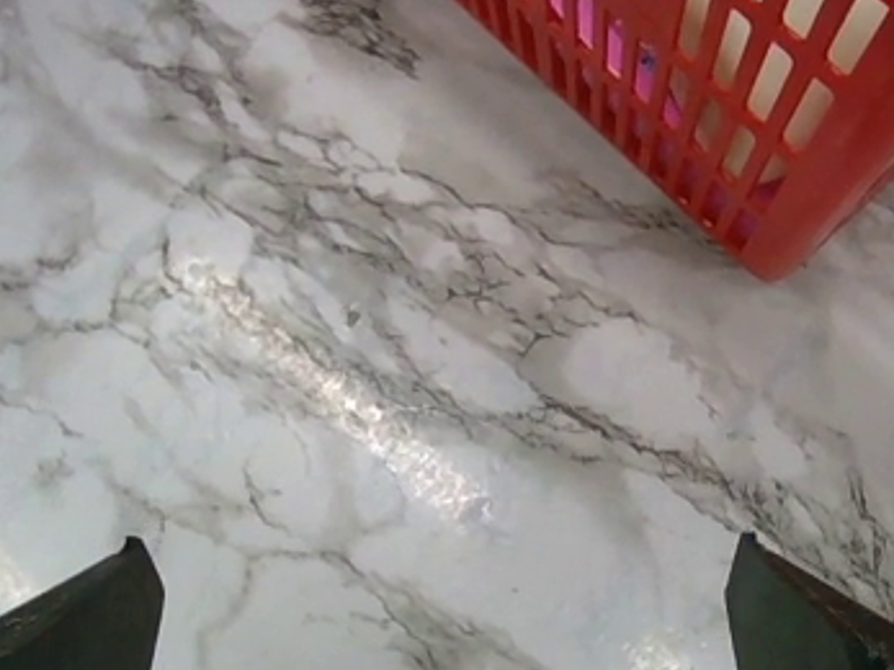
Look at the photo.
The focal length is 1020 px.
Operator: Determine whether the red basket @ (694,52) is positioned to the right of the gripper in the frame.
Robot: Yes.
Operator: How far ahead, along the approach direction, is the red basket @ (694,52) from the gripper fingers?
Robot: 0.216 meters.
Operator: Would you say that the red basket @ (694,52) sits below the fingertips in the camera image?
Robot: No.
